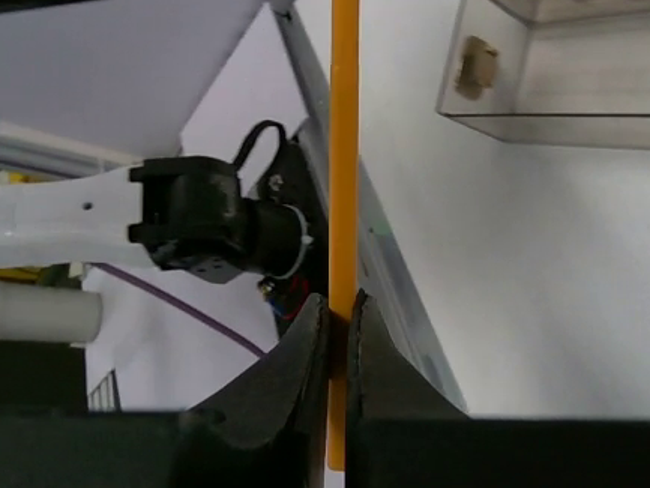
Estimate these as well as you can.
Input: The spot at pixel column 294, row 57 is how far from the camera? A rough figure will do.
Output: 61 cm
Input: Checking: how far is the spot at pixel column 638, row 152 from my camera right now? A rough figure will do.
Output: 31 cm
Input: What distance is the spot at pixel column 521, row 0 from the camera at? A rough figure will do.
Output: 35 cm
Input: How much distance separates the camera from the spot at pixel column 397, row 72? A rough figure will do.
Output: 48 cm
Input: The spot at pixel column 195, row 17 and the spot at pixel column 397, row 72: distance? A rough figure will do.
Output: 30 cm
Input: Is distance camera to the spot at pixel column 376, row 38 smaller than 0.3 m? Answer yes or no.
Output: no
